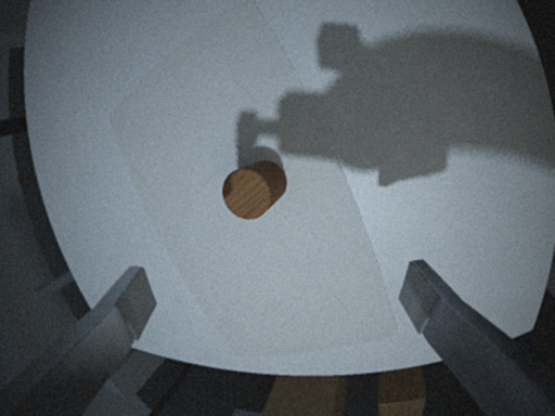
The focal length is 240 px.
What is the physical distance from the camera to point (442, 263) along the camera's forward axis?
18.9 centimetres

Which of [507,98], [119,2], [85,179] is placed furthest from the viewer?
[85,179]

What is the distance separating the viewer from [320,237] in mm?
215

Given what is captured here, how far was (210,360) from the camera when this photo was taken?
335mm

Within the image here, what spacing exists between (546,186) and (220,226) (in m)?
0.34

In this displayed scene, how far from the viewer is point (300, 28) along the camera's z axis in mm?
165

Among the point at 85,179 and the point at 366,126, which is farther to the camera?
the point at 85,179

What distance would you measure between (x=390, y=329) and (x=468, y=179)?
0.568ft

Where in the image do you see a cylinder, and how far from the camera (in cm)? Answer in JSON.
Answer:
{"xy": [254, 189], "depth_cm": 16.7}

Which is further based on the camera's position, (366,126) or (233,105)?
(233,105)

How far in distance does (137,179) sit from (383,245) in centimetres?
27.7

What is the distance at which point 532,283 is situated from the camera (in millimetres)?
158

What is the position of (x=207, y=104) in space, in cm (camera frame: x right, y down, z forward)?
(-6.5, -9.6, 20.7)

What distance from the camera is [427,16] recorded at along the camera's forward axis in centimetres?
13.0

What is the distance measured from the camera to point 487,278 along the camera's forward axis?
0.18 meters

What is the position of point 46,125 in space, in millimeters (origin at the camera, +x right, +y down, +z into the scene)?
(-459, -164, 308)

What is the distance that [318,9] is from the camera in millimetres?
155

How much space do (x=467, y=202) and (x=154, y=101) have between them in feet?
1.05
